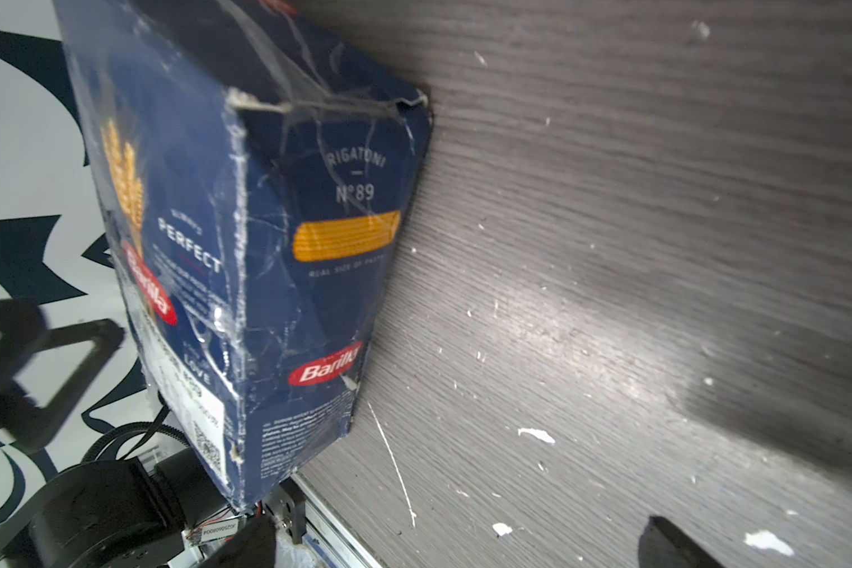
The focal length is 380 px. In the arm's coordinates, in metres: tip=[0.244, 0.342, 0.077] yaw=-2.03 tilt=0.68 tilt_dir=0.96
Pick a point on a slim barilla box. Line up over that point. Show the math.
Slim barilla box: at (255, 138)
Going straight down, the gripper lands at: (568, 419)
Gap right in the image ≈ -0.062 m
Gap up in the image ≈ 0.087 m
Image right, in the arm's axes = (cos(yaw), sin(yaw)) = (cos(-2.03), sin(-2.03)) = (-0.443, -0.896)
Image up, in the arm's axes = (-sin(yaw), cos(yaw)) = (0.896, -0.443)
Move = gap right * image right + gap up * image up = -0.062 * (-0.443, -0.896) + 0.087 * (0.896, -0.443) = (0.105, 0.017) m
Target = tip + move = (0.244, 0.342) + (0.105, 0.017) = (0.349, 0.359) m
Distance to move = sqrt(0.105^2 + 0.017^2) = 0.106 m
Already lined up (within 0.02 m)? 0.106 >= 0.02, so no
